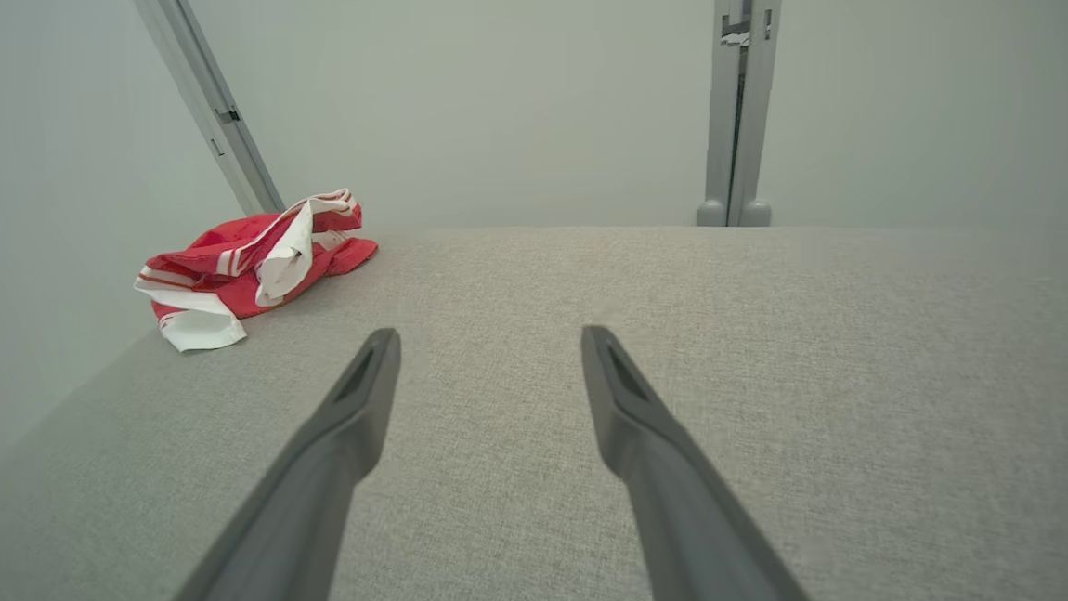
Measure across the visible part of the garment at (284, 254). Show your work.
True span ≈ 25.3 cm
Endpoints: (158, 317), (360, 217)
Span in pixels = √((360 - 158)² + (317 - 217)²) = 225 px
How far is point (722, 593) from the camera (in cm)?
5.6
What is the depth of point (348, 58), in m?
0.85
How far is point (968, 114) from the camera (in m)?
0.54
